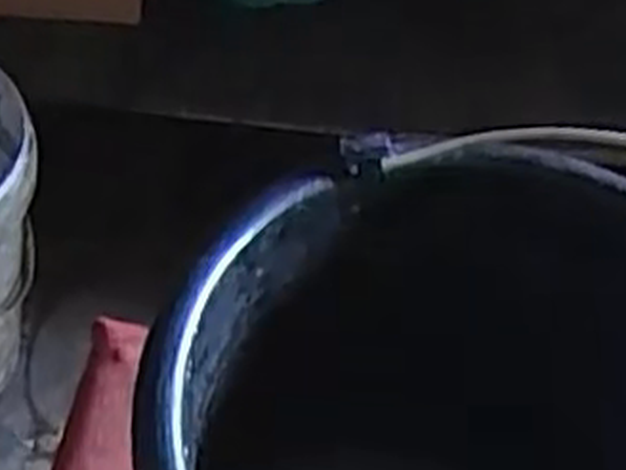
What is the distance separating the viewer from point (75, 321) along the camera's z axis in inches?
58.76

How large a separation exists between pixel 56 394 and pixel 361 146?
39.89 inches

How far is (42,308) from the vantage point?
149.3 cm

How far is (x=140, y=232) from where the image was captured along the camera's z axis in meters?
1.462

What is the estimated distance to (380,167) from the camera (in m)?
0.523

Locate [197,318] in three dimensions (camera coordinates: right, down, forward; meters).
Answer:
(-0.043, 0.031, 0.460)

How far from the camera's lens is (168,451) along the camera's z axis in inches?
16.68

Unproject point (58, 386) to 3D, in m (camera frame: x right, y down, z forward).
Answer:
(-0.299, 0.178, 1.456)

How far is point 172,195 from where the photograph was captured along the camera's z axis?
4.753ft

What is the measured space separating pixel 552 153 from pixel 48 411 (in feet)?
3.290

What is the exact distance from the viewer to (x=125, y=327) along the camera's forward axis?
71.6 cm

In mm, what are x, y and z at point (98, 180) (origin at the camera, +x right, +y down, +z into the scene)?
(-249, -63, 1436)

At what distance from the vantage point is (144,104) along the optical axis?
1433 mm

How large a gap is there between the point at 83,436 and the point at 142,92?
81.1 centimetres

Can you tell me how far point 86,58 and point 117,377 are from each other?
2.578 ft

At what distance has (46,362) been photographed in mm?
1499

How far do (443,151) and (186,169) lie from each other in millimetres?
941
